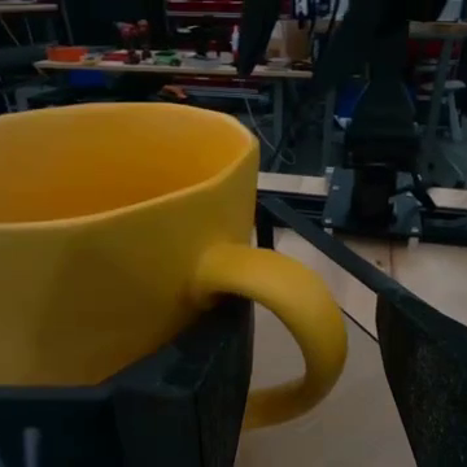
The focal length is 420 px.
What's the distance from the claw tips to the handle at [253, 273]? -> 32 mm
